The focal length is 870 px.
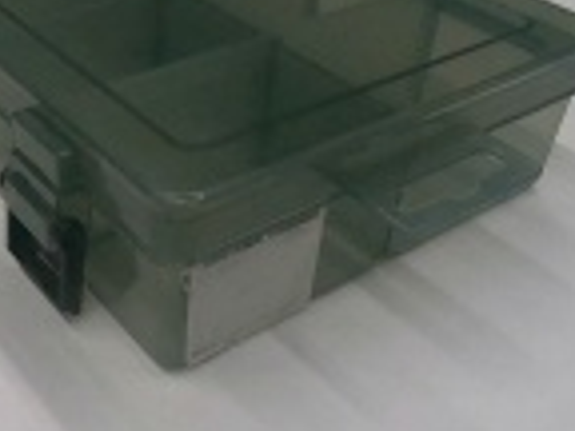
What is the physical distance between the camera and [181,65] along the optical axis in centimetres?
19.9

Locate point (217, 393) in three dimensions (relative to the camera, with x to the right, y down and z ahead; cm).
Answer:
(-1.5, 3.7, 17.9)

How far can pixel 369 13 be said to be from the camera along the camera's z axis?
0.778ft

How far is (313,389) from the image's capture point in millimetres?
183

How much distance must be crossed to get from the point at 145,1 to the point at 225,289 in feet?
0.346

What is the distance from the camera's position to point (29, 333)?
0.184m

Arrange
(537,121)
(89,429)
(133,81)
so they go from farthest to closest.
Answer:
(537,121), (133,81), (89,429)

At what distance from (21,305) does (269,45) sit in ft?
0.282

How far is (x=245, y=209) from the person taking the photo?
0.161 metres

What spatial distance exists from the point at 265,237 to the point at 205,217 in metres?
0.020

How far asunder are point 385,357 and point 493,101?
2.47 inches

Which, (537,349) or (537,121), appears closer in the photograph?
(537,349)

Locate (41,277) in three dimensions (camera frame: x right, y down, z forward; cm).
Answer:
(-5.4, 1.4, 18.6)

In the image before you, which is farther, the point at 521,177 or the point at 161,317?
the point at 521,177

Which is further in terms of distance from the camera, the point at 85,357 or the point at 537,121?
the point at 537,121

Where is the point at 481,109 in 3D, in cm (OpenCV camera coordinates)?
(4.2, -2.4, 20.3)

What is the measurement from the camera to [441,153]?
20.1 centimetres

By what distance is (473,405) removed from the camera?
18.6cm

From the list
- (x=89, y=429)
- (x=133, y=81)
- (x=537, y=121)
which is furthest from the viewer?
(x=537, y=121)

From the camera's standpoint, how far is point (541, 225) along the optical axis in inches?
9.39

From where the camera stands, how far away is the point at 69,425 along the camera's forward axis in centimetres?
16.7

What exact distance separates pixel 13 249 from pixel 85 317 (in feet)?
0.078

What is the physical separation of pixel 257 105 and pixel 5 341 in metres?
0.077
